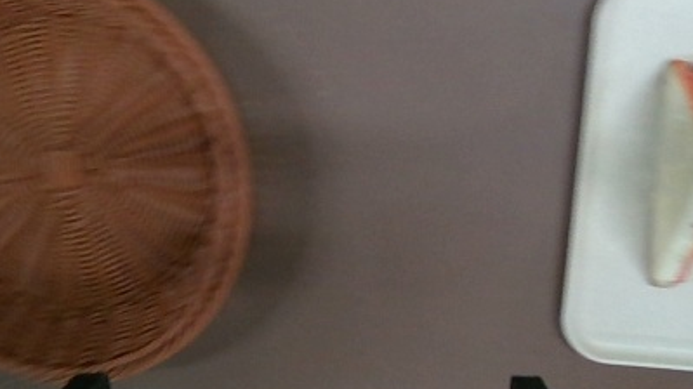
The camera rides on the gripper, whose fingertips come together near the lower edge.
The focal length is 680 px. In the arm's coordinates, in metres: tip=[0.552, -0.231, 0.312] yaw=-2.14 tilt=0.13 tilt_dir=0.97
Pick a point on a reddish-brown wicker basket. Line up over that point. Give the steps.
Reddish-brown wicker basket: at (40, 158)
Where the gripper would land: (402, 170)
Gap right in the picture ≈ -0.263 m
Gap up in the picture ≈ 0.006 m
Picture right, in the arm's axes = (cos(yaw), sin(yaw)) = (cos(-2.14), sin(-2.14)) = (-0.539, -0.842)
Picture up, in the arm's axes = (-sin(yaw), cos(yaw)) = (0.842, -0.539)
Move = gap right × picture right + gap up × picture up = -0.263 × (-0.539, -0.842) + 0.006 × (0.842, -0.539) = (0.147, 0.218) m
Target = tip + move = (0.552, -0.231) + (0.147, 0.218) = (0.699, -0.013) m
Length of the move = √(0.147² + 0.218²) = 0.263 m
Lined up before moving (within 0.02 m)? 0.263 ≥ 0.02, so no
